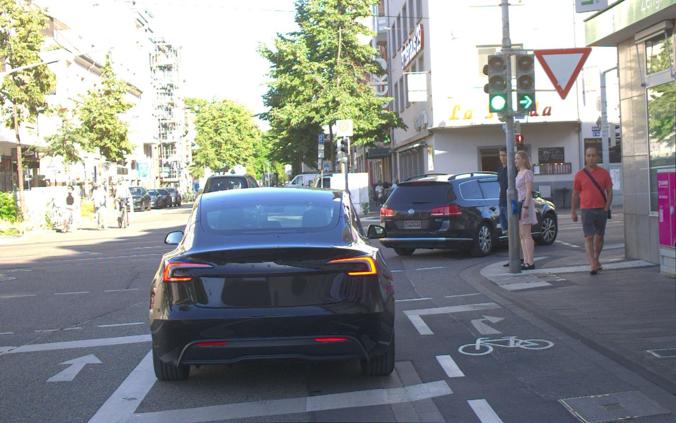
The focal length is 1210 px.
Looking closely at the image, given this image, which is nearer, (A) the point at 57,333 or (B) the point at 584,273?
(A) the point at 57,333

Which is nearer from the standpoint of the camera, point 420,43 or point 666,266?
point 666,266

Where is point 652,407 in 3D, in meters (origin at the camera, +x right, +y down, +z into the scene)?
(1.99, 1.25, 7.60)

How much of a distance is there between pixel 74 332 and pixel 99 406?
14.2 ft

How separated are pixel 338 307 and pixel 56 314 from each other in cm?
692

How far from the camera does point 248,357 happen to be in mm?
8132

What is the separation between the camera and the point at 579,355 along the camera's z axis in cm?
977

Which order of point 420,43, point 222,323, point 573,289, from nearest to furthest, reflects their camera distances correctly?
point 222,323, point 573,289, point 420,43

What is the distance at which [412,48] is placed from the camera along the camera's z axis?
57.0 m

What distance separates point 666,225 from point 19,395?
1073 cm

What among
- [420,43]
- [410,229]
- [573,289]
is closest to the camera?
[573,289]

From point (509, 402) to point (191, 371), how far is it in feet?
7.09

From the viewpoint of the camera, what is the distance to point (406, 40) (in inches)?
2433

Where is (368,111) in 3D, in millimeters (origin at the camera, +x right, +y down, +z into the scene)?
(1309, -3825, 48831)

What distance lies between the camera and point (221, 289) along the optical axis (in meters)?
8.24

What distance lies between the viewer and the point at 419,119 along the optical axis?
56.7 meters

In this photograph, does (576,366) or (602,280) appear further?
(602,280)

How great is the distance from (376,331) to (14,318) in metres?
6.87

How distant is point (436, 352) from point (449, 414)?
2.51 meters

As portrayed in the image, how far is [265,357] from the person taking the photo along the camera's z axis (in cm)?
813

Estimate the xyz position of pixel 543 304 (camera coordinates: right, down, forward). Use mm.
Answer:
(2264, 1051, 13148)

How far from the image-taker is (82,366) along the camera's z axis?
10.3 metres

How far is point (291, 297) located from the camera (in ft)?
26.9
